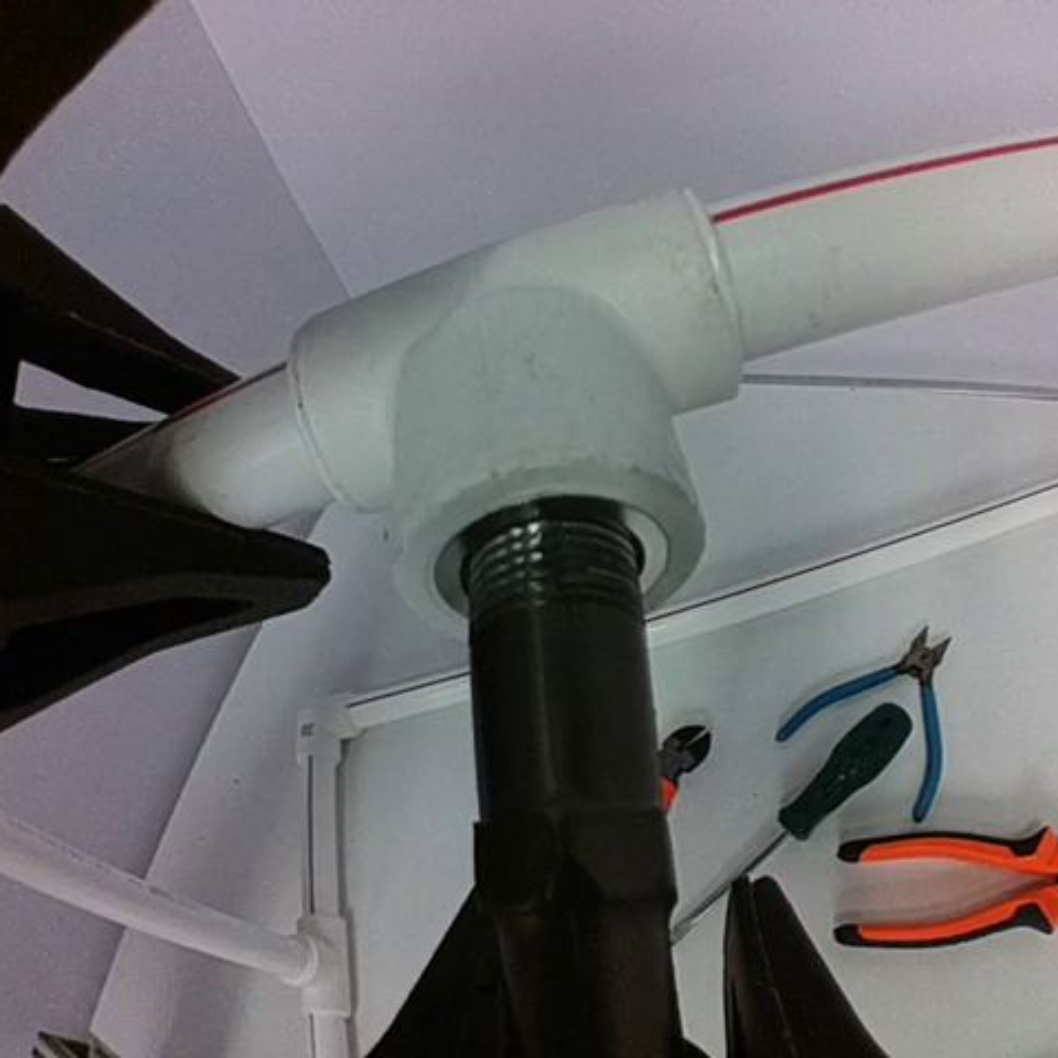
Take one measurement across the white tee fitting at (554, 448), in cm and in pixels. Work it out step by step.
Real span ≈ 3.4 cm
Opposite edges: (396, 462), (675, 439)
Span in the image = √((675 − 396)² + (462 − 439)²) = 280 px
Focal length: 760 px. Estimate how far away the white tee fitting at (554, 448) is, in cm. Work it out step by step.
Depth = focal length × real span ÷ span in the image = 760 × 3.4 ÷ 280 = 9.2 cm
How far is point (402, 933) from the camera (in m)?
0.43
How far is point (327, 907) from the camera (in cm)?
44.8
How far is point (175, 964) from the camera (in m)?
0.44
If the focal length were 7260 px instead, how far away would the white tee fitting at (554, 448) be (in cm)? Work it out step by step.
Depth = focal length × real span ÷ span in the image = 7260 × 3.4 ÷ 280 = 88.2 cm
